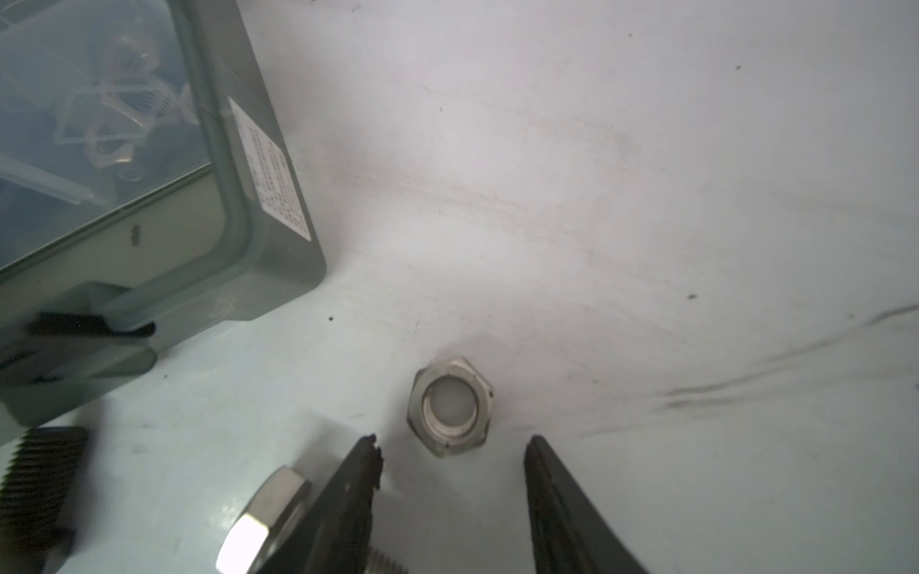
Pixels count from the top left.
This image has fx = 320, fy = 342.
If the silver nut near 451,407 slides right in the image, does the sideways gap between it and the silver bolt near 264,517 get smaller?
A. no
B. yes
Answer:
A. no
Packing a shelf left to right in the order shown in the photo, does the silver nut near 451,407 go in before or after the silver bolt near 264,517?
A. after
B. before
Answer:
A. after
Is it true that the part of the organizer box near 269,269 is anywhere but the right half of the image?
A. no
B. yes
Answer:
B. yes
